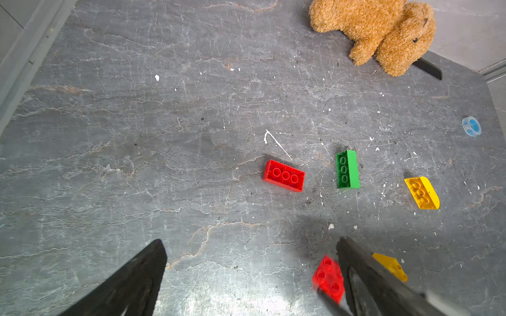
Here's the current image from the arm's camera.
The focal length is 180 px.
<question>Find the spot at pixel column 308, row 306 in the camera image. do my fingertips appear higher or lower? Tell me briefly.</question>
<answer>The fingertips are higher in the camera image.</answer>
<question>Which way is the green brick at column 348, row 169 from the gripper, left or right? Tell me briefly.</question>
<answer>Going by the photo, right.</answer>
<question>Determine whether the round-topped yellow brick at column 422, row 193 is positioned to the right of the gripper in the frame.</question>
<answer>yes</answer>
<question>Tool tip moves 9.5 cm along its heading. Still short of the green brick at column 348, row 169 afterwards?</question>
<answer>yes</answer>
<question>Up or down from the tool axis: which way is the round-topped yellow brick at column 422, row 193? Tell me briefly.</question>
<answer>Move down.</answer>
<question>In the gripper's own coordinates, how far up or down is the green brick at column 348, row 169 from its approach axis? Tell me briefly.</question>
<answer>Go 8.3 cm down.</answer>
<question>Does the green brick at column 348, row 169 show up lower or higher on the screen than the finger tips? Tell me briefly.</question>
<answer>In the picture, the green brick at column 348, row 169 appears higher than the finger tips.</answer>
